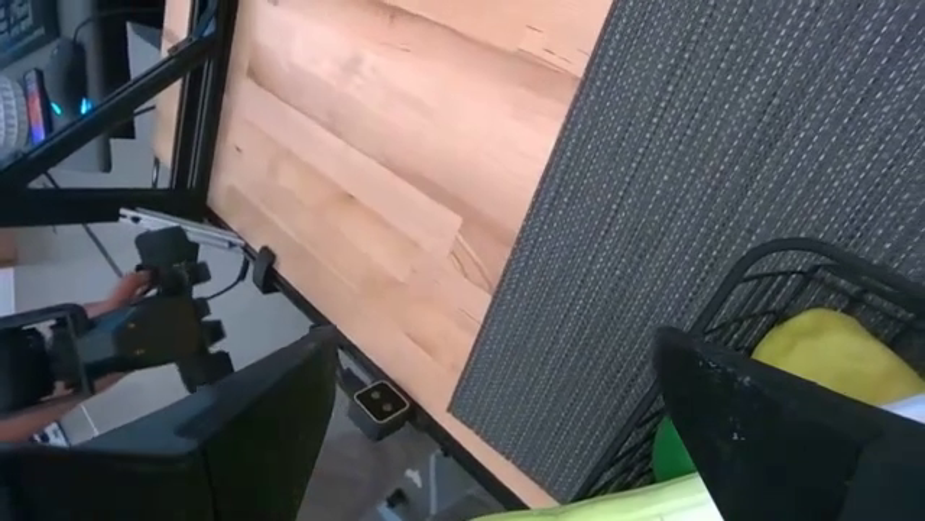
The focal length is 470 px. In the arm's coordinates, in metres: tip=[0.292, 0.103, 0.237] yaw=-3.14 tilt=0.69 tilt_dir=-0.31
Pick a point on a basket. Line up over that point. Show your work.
Basket: at (789, 268)
Where the gripper would land: (712, 243)
Error right in the picture ≈ 0.043 m
Error up in the picture ≈ -0.011 m
Picture right, in the arm's axes = (cos(yaw), sin(yaw)) = (cos(-3.14), sin(-3.14)) = (-1.000, -0.002)
Picture up, in the arm's axes = (-sin(yaw), cos(yaw)) = (0.002, -1.000)
Move = error right × picture right + error up × picture up = 0.043 × (-1.000, -0.002) + (-0.011) × (0.002, -1.000) = (-0.043, 0.011) m
Target = tip + move = (0.292, 0.103) + (-0.043, 0.011) = (0.249, 0.114) m
Length of the move = √((-0.043)² + 0.011²) = 0.044 m
Already lined up (within 0.02 m)? 0.044 ≥ 0.02, so no
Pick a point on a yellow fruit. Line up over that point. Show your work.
Yellow fruit: at (837, 348)
Where the gripper would land: (712, 243)
Error right in the picture ≈ 0.068 m
Error up in the picture ≈ -0.040 m
Picture right, in the arm's axes = (cos(yaw), sin(yaw)) = (cos(-3.14), sin(-3.14)) = (-1.000, -0.002)
Picture up, in the arm's axes = (-sin(yaw), cos(yaw)) = (0.002, -1.000)
Move = error right × picture right + error up × picture up = 0.068 × (-1.000, -0.002) + (-0.040) × (0.002, -1.000) = (-0.068, 0.040) m
Target = tip + move = (0.292, 0.103) + (-0.068, 0.040) = (0.224, 0.143) m
Length of the move = √((-0.068)² + 0.040²) = 0.079 m
Already lined up (within 0.02 m)? 0.079 ≥ 0.02, so no
